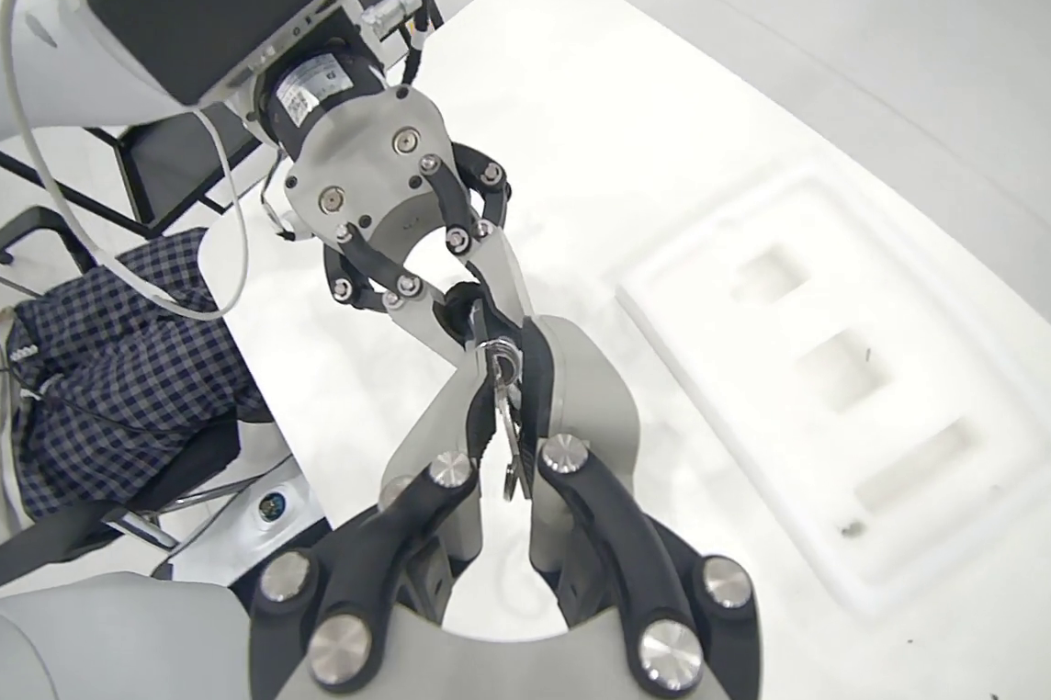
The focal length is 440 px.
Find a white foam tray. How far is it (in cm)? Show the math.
Pixel: (880, 418)
Endpoints: (726, 203), (975, 546)
Apparent size = sqrt((975 - 726)**2 + (546 - 203)**2) = 424 px
True size ~ 32.2 cm
Depth = focal length * true size / apparent size = 440 * 32.2 / 424 = 33.4 cm
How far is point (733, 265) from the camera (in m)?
0.37
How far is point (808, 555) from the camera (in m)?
0.32
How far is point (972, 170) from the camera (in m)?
0.91
